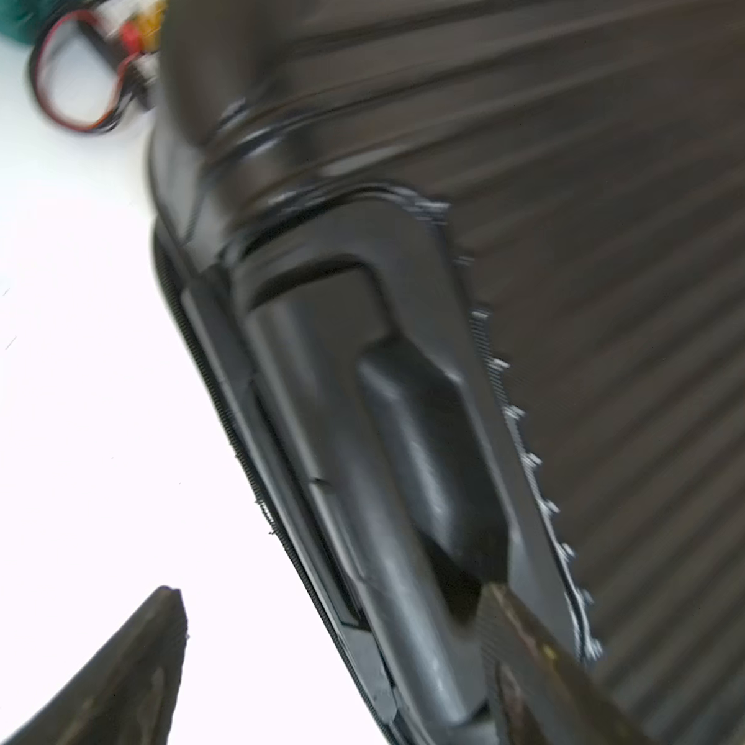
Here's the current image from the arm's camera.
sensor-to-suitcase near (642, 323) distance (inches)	6.8
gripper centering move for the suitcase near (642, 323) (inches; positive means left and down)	-5.1, -1.0
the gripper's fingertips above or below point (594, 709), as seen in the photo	above
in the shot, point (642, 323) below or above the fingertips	above
